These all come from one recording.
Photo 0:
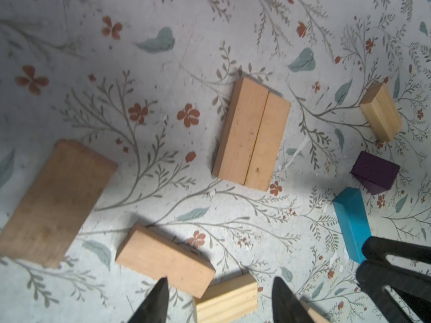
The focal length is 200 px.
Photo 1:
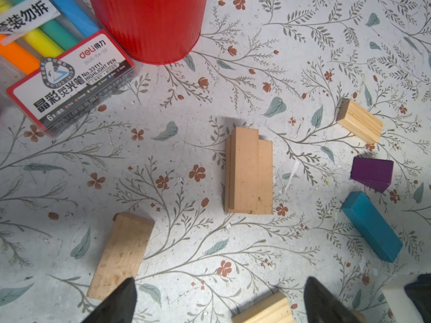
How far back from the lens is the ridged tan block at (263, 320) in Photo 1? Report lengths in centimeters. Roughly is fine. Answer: Estimated at 20 cm.
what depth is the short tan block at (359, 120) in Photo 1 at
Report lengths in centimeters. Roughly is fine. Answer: 26 cm or so.
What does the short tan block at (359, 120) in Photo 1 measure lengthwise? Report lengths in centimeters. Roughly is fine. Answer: 7 cm, roughly.
